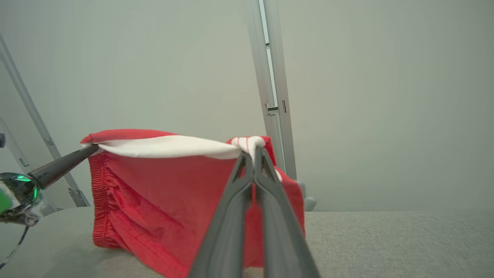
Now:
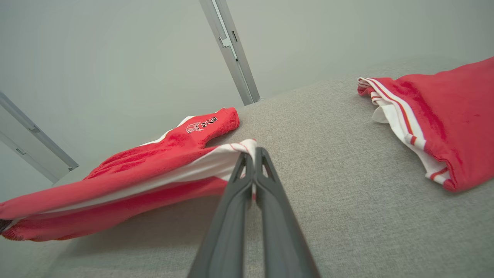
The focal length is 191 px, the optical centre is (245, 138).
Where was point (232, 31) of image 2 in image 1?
[283, 100]
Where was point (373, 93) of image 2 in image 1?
out of view
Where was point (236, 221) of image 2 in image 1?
on the gripper
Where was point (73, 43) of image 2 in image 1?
[109, 72]
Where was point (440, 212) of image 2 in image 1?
out of view
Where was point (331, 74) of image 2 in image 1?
[397, 177]
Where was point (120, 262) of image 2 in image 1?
out of view
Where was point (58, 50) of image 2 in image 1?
[93, 75]
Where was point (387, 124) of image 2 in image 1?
out of view
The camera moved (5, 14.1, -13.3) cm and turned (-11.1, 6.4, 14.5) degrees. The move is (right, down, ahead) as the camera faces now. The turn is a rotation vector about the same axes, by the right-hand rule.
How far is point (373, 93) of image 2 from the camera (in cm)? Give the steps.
In image 1: out of view, so can't triangulate
Depth ≈ 25.8 cm
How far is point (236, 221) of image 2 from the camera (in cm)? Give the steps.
In image 1: it moves with the camera, so can't triangulate
Depth ≈ 6.5 cm
